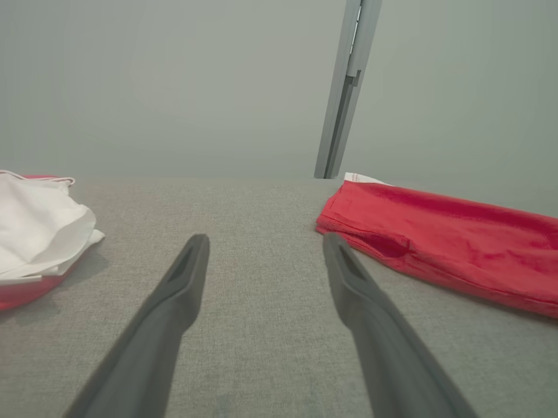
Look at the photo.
**Question:** how much farther is point (50, 297) compared to point (35, 360)
**Answer:** 3.6cm

**Question:** Compare the shorts at pixel (480, 255) with point (200, 399): which one is closer to the camera?
**Answer:** point (200, 399)

**Question:** Depth estimate for point (544, 102), please.
**Answer:** 71.8cm

**Question:** Find the depth of point (497, 324).
**Answer:** 22.1cm

**Question:** Estimate the camera's range to point (221, 182).
**Answer:** 39.5cm

**Question:** Length of the straight line joining the shorts at pixel (480, 255) and point (200, 399)?
**Answer:** 25.6cm

**Question:** What distance is point (289, 29) from the camera at?
**Answer:** 55.3cm

**Question:** In the actual world, point (544, 102) is how far from point (35, 360)?
**Answer:** 106.1cm

